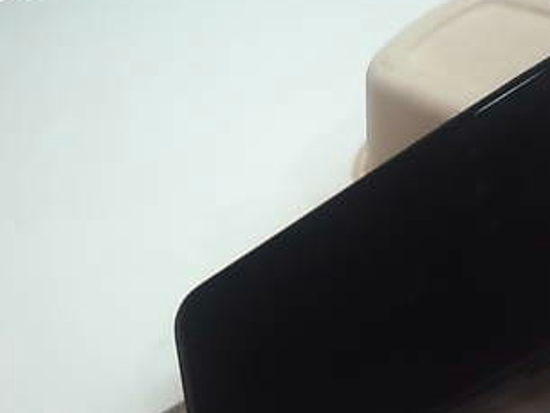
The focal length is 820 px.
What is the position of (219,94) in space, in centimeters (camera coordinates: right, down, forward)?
(-3.1, -6.2, 45.0)

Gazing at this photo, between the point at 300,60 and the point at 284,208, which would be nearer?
the point at 284,208

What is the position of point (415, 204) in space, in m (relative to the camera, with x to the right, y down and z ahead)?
(0.042, -0.001, 0.243)

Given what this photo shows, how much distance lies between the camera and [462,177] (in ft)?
0.781

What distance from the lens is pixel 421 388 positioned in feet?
0.713

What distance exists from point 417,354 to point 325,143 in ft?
0.562

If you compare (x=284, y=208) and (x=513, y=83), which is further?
(x=284, y=208)

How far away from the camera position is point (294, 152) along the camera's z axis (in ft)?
1.251

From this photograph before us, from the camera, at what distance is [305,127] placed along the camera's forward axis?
0.394 metres

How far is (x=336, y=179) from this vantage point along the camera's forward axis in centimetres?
35.4

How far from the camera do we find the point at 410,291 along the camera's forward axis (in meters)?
0.231

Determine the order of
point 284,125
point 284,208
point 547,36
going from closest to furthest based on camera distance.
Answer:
point 547,36, point 284,208, point 284,125

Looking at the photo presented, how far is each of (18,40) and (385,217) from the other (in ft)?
1.489

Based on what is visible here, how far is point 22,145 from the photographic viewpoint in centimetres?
48.1

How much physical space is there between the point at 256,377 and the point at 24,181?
24.6 centimetres

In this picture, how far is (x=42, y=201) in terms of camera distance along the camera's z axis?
42.4cm

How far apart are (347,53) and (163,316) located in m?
0.189

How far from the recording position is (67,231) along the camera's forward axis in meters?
0.394

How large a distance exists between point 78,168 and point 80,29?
0.647 feet

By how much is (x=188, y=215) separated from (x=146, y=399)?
10.1 cm

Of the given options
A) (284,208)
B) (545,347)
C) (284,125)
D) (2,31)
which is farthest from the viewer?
(2,31)

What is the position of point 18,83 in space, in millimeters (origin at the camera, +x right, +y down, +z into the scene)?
(-173, -83, 556)

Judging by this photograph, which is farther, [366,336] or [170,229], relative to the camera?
[170,229]
